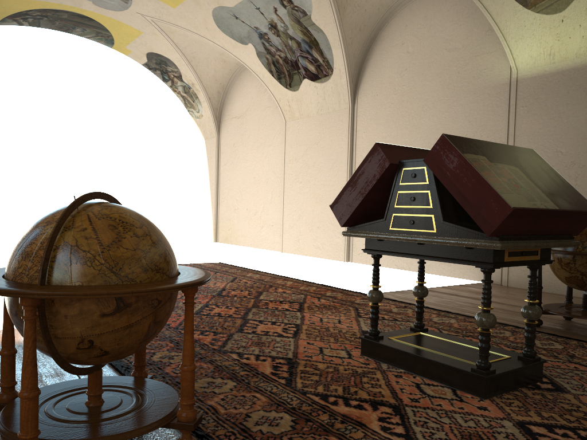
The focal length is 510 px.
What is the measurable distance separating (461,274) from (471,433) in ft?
27.0

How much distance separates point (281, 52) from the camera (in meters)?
14.6

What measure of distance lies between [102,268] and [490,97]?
9.79m

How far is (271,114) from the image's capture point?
17.1 meters

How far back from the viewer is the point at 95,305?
245cm

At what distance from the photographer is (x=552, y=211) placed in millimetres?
3597

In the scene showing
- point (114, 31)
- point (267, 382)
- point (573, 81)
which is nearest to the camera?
point (267, 382)

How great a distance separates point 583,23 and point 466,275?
514 cm

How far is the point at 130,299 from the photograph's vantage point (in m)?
2.53

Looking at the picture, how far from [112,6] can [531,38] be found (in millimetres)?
12161

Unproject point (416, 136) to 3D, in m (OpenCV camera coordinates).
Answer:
(2.90, -2.22, 11.98)

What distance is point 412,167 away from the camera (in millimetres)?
4130

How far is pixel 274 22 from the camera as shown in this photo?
537 inches

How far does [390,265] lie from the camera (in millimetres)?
12665

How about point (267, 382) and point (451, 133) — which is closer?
point (267, 382)

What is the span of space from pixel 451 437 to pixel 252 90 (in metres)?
16.4

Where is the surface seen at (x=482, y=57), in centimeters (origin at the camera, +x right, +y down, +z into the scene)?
(392, -358, 1055)

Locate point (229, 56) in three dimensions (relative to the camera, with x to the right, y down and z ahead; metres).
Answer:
(-2.26, -6.10, 17.85)

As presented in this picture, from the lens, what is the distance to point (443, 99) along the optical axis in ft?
37.2

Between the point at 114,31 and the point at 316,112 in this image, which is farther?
the point at 114,31

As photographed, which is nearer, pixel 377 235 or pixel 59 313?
pixel 59 313

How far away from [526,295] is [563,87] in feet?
12.4

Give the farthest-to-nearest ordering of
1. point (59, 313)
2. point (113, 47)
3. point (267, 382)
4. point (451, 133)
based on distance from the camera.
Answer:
1. point (113, 47)
2. point (451, 133)
3. point (267, 382)
4. point (59, 313)
